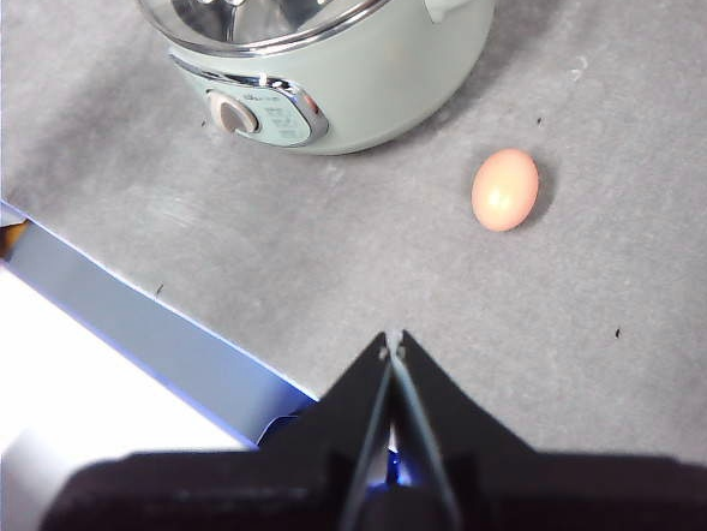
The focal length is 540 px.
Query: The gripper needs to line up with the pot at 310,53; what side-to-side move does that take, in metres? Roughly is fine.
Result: left: 0.05 m
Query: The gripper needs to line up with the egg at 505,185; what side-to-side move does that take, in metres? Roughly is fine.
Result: right: 0.08 m
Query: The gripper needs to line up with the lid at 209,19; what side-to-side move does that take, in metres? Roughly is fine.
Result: left: 0.14 m
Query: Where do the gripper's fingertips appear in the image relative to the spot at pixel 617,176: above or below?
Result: below
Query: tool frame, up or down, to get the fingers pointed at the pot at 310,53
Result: up
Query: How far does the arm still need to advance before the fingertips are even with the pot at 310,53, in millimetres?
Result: 225 mm
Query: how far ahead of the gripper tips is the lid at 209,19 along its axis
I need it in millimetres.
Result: 347 mm
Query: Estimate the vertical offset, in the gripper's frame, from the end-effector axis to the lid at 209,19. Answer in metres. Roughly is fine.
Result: up: 0.08 m
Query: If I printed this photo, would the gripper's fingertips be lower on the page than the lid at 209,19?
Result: yes
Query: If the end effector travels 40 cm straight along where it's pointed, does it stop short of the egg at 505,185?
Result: no
